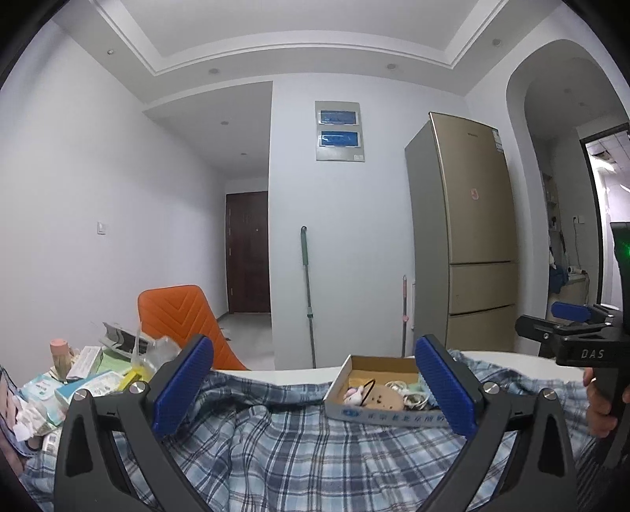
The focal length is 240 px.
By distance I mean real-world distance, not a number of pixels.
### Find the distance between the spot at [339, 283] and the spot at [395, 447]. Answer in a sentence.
A string stretched from the spot at [339, 283] to the spot at [395, 447] would measure 1.28 meters.

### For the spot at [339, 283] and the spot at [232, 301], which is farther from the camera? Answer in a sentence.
Comparing the spot at [232, 301] and the spot at [339, 283], the more distant object is the spot at [232, 301].

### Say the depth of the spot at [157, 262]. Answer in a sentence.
The camera is separated from the spot at [157, 262] by 2.08 meters.

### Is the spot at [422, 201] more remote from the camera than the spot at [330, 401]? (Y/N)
Y

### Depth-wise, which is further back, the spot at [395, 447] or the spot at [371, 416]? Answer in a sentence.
Comparing the spot at [395, 447] with the spot at [371, 416], the object at greater depth is the spot at [371, 416].

